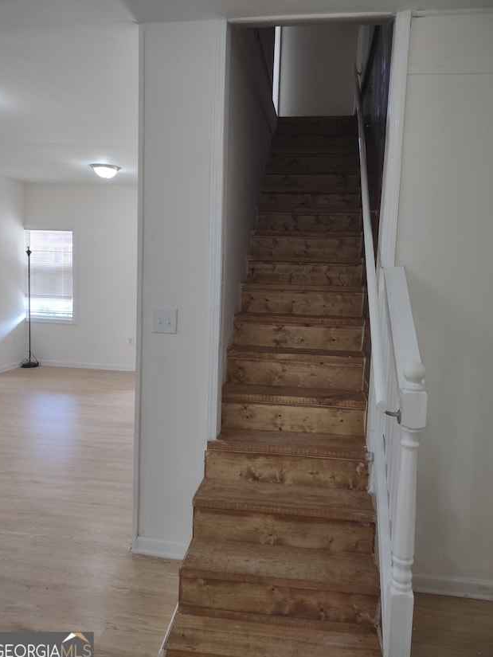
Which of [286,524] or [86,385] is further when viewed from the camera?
[86,385]

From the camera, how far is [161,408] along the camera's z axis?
2416 mm

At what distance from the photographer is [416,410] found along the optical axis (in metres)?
1.45

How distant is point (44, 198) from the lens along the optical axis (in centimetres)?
672

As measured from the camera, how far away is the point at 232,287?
9.01ft

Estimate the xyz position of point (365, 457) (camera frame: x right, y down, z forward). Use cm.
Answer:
(54, 58, 222)

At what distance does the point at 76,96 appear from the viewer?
326cm

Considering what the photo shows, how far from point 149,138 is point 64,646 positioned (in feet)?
7.10

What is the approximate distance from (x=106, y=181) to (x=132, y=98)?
3452mm

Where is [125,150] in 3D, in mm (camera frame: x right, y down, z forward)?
(-1167, -1719, 4723)

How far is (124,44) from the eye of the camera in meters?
2.43

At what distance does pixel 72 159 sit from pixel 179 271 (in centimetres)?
356

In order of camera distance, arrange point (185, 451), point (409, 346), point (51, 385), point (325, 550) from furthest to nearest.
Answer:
1. point (51, 385)
2. point (185, 451)
3. point (325, 550)
4. point (409, 346)

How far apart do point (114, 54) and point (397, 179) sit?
1607 mm

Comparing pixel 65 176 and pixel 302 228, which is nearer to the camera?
pixel 302 228

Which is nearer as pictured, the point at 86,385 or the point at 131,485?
the point at 131,485

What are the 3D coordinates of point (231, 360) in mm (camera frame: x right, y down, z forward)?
(-83, 174, 2679)

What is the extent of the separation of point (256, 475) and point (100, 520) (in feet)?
3.59

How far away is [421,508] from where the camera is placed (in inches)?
89.5

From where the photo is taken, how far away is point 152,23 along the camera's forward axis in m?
2.22

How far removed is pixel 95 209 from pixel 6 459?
13.0 ft

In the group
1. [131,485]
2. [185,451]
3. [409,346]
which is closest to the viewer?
[409,346]

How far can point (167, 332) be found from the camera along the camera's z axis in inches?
93.2
